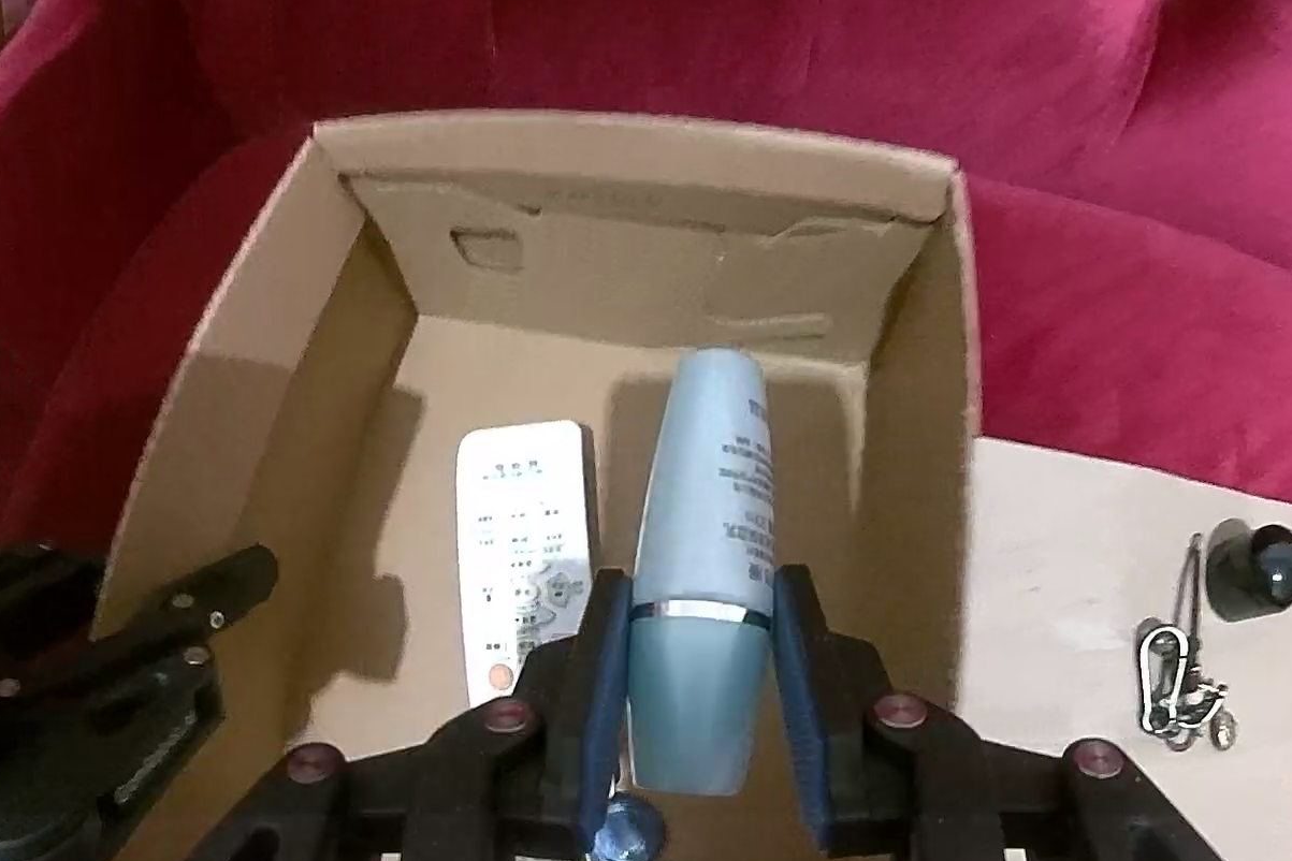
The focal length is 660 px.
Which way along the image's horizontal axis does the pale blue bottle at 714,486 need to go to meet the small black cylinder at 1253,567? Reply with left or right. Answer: right
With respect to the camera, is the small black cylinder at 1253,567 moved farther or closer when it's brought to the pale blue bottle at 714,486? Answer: closer
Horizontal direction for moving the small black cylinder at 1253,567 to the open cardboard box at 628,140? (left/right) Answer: left
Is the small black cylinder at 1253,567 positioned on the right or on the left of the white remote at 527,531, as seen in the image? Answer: right
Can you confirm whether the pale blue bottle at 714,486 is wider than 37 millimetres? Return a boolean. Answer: False
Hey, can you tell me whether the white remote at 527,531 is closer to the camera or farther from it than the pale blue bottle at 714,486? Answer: farther
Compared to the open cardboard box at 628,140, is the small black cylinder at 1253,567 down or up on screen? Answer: down
